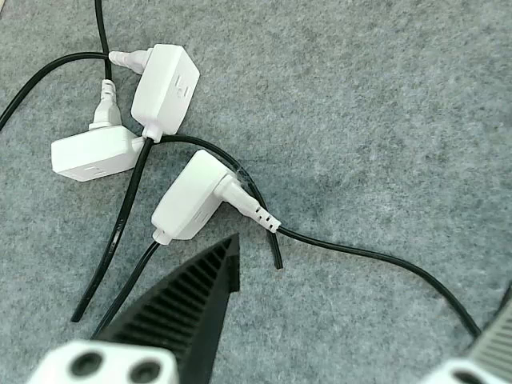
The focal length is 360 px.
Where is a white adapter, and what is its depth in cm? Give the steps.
Location: (166, 88)
Endpoints: (148, 49), (179, 127)
Apparent span = sqrt((179 - 148)**2 + (127 - 49)**2) = 84 px
True span ~ 4.9 cm
Depth = focal length * true span / apparent span = 360 * 4.9 / 84 = 21.0 cm
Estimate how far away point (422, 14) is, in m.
0.202
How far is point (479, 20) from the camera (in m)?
0.192
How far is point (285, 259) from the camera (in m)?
0.198
